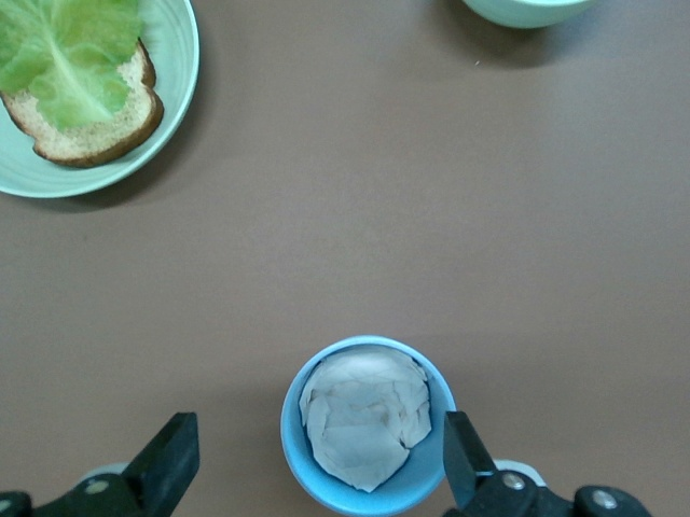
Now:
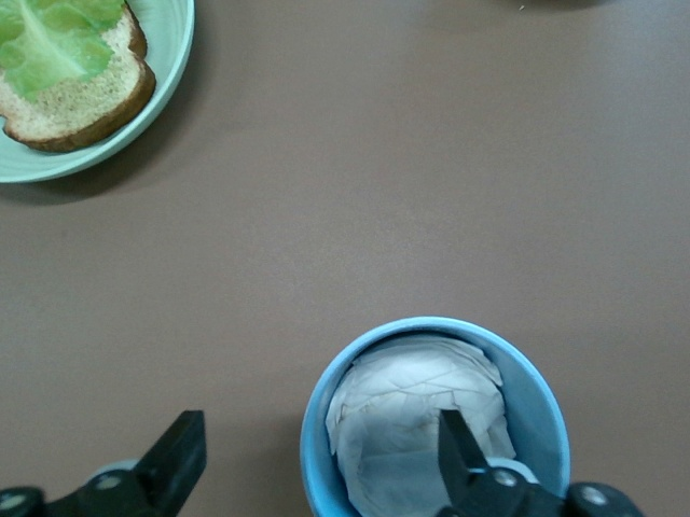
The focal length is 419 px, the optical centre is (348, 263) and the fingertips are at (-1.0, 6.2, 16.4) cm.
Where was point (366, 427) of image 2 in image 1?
[329, 405]
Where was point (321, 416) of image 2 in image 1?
[296, 399]
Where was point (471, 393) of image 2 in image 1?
[406, 384]
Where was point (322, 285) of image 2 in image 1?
[301, 291]
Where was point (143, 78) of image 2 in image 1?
[154, 108]
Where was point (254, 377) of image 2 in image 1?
[245, 362]
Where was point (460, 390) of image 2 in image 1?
[399, 382]
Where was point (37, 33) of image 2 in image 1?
[65, 72]
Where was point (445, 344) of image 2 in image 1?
[389, 350]
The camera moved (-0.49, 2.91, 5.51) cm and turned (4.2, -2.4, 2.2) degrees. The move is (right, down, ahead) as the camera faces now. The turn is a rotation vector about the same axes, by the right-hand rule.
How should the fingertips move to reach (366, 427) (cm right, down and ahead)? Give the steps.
In image 1: (329, 405)
Lens distortion: small
Corrected for the turn = (329, 405) rotated by (-4.2, 2.4, -2.2) degrees = (352, 440)
Disparity in x = 352 - 366 = -14 px
Pixels from centre = 352 - 348 = 4 px
Depth = (focal length * move right - pixels from centre * move ahead) / disparity = (419 * (-0.49) - 4 * 5.51) / (-14) = (-205.31 - 22.04) / (-14) = -227.35 / (-14) = 16.2 cm
Right of the camera = (x - centre x) * depth / focal length = (366 - 348) * 16.2 / 419 = 0.7 cm
Down from the camera = (y - centre y) * depth / focal length = (427 - 263) * 16.2 / 419 = 6.3 cm
Offset = (right, down, depth) - fingertips = (0.7, 6.3, 16.2) - (-1.0, 6.2, 16.4) = (1.7, 0.1, -0.2) cm
Is that point where the fingertips would close? yes
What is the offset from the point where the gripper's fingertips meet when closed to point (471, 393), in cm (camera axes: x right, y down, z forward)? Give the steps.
In image 1: (406, 384)
Lens distortion: small
Corrected for the turn = (406, 384) rotated by (-4.2, 2.4, -2.2) degrees = (431, 416)
Disparity in x = 431 - 471 = -40 px
Pixels from centre = 431 - 348 = 83 px
Depth = (focal length * move right - pixels from centre * move ahead) / disparity = (419 * (-0.49) - 83 * 5.51) / (-40) = (-205.31 - 457.33) / (-40) = -662.64 / (-40) = 16.6 cm
Right of the camera = (x - centre x) * depth / focal length = (471 - 348) * 16.6 / 419 = 4.9 cm
Down from the camera = (y - centre y) * depth / focal length = (393 - 263) * 16.6 / 419 = 5.2 cm
Offset = (right, down, depth) - fingertips = (4.9, 5.2, 16.6) - (-1.0, 6.2, 16.4) = (5.9, -1.0, 0.2) cm
Is that point where the fingertips would close? no
